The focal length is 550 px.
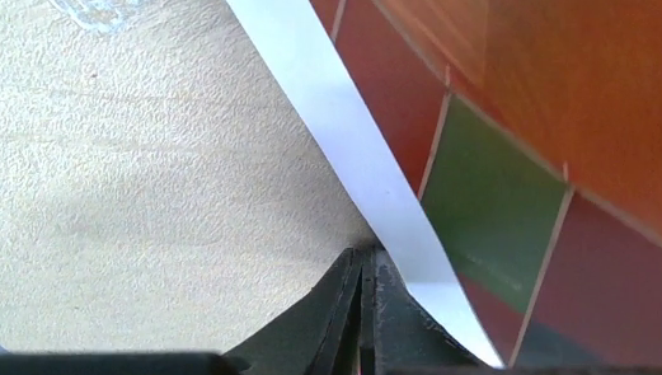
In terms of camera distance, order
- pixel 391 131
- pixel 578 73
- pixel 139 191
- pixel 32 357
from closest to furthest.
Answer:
pixel 32 357 < pixel 578 73 < pixel 391 131 < pixel 139 191

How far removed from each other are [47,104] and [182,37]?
39 millimetres

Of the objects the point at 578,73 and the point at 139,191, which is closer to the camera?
the point at 578,73

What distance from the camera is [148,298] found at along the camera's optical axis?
0.583 ft

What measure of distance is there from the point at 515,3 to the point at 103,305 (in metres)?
0.155

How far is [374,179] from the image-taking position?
128 mm

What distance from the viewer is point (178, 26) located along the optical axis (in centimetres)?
11.0

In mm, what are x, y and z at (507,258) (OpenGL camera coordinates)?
(42, -17, -127)

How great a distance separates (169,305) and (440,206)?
0.099 m

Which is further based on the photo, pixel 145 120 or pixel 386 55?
pixel 145 120

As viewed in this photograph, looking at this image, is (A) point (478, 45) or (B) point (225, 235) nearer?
(A) point (478, 45)

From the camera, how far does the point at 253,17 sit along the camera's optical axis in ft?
0.351

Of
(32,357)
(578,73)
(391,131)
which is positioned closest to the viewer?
(32,357)

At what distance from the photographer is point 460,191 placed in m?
0.120

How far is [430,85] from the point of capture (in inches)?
4.21

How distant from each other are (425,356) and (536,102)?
0.175ft

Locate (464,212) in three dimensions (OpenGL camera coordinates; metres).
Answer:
(0.031, -0.006, -0.123)

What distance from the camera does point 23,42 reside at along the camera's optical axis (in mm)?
118

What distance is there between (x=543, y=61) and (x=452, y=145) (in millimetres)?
26

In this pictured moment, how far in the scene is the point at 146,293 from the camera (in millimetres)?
176

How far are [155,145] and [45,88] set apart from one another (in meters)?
0.026

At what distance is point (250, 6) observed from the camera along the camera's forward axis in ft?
0.346

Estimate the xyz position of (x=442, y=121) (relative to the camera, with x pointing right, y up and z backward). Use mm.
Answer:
(23, 14, -111)
